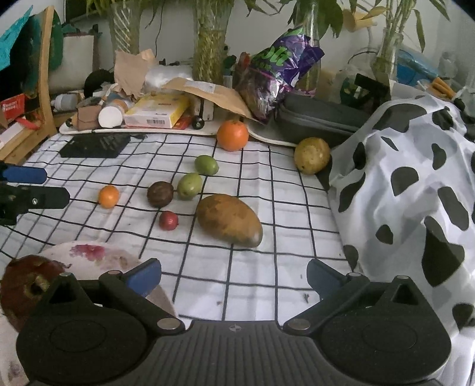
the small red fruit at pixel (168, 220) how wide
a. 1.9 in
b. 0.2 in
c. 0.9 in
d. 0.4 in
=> c
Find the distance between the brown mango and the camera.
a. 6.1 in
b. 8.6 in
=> b
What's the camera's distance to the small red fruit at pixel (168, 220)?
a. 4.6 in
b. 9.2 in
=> b
